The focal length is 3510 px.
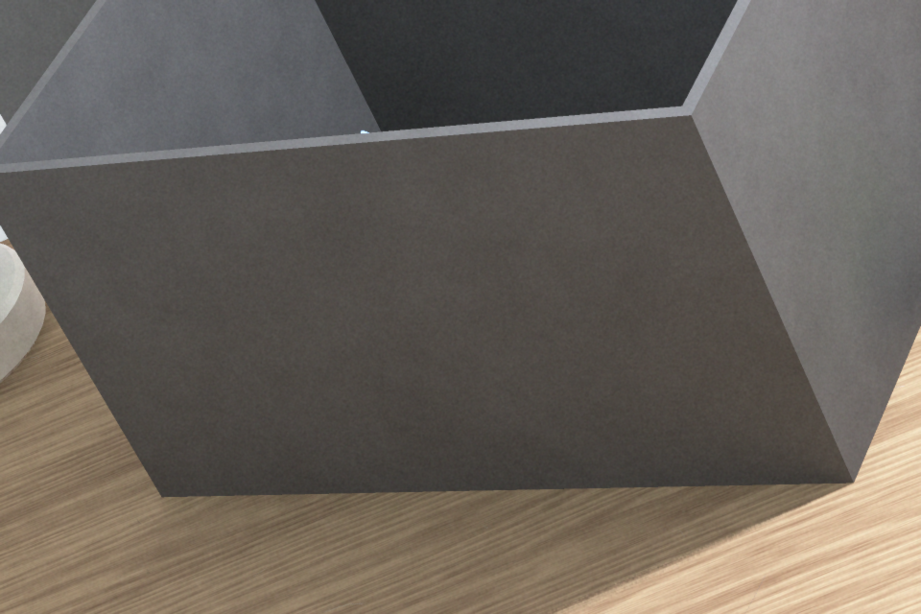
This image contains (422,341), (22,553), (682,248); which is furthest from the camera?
(22,553)

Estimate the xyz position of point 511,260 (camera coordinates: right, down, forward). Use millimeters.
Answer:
(24, -21, 1615)

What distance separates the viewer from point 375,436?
1740mm

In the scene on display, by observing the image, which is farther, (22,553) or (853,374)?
(22,553)

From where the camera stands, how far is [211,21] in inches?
74.25

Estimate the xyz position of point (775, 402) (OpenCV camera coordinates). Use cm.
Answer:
(14.5, 4.4, 161.3)

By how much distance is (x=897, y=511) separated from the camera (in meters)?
1.602

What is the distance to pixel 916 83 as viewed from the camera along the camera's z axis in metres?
1.709

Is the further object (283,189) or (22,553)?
(22,553)

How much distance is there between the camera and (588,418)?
5.478ft

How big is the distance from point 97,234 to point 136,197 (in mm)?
41

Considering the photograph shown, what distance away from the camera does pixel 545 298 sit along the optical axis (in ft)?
5.327

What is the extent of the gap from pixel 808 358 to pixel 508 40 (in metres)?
0.403

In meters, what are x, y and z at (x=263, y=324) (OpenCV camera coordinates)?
(-0.096, 0.009, 1.713)

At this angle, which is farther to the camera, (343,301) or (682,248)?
(343,301)

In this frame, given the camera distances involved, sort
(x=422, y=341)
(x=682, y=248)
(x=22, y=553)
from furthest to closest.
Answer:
1. (x=22, y=553)
2. (x=422, y=341)
3. (x=682, y=248)

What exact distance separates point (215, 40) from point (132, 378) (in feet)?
0.694

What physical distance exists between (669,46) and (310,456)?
31.2cm

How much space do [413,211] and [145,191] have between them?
0.470 ft

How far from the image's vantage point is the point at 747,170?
1.552 meters

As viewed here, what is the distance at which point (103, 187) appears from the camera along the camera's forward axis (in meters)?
1.689

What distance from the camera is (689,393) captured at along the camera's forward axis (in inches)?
64.20

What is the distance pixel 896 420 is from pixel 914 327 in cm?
6.2
